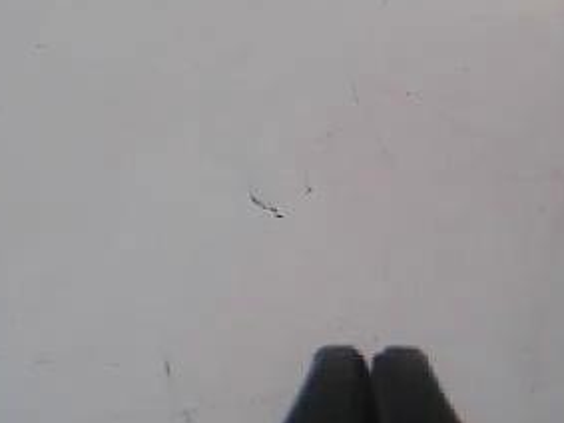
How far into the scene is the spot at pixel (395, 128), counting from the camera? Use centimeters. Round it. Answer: 27 centimetres
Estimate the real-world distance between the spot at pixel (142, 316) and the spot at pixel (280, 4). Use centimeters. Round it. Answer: 13 centimetres
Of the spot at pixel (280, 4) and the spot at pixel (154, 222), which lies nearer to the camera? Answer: the spot at pixel (154, 222)
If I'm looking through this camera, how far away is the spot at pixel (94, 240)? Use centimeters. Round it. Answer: 24 centimetres
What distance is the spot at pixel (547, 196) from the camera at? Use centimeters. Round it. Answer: 25 centimetres
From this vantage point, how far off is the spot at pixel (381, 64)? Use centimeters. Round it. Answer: 29 centimetres
